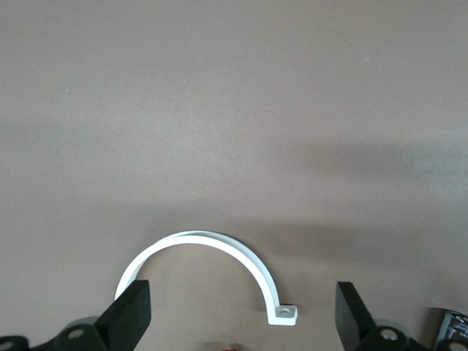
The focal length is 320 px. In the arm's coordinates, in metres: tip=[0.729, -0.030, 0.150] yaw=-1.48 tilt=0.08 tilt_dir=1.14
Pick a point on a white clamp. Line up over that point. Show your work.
White clamp: pixel (253, 264)
Where the gripper would land: (262, 234)
Offset right in the picture ≈ -0.007 m
Offset up in the picture ≈ -0.023 m
Picture right, in the arm's axes = (cos(yaw), sin(yaw)) = (cos(-1.48), sin(-1.48)) = (0.091, -0.996)
Picture up, in the arm's axes = (-sin(yaw), cos(yaw)) = (0.996, 0.091)
Move = offset right · picture right + offset up · picture up = -0.007 · (0.091, -0.996) + (-0.023) · (0.996, 0.091) = (-0.024, 0.005) m
New position = tip + move = (0.729, -0.030) + (-0.024, 0.005) = (0.705, -0.025) m
Length of the move = √((-0.024)² + 0.005²) = 0.025 m
Lined up to begin with (within 0.02 m)? 0.025 ≥ 0.02, so no
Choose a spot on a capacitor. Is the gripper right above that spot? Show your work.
Capacitor: pixel (455, 329)
Where the gripper would land: (262, 234)
Offset right in the picture ≈ 0.177 m
Offset up in the picture ≈ -0.083 m
Picture right, in the arm's axes = (cos(yaw), sin(yaw)) = (cos(-1.48), sin(-1.48)) = (0.091, -0.996)
Picture up, in the arm's axes = (-sin(yaw), cos(yaw)) = (0.996, 0.091)
Move = offset right · picture right + offset up · picture up = 0.177 · (0.091, -0.996) + (-0.083) · (0.996, 0.091) = (-0.067, -0.184) m
New position = tip + move = (0.729, -0.030) + (-0.067, -0.184) = (0.662, -0.214) m
Length of the move = √((-0.067)² + (-0.184)²) = 0.196 m
Lined up (within 0.02 m)? 0.196 ≥ 0.02, so no
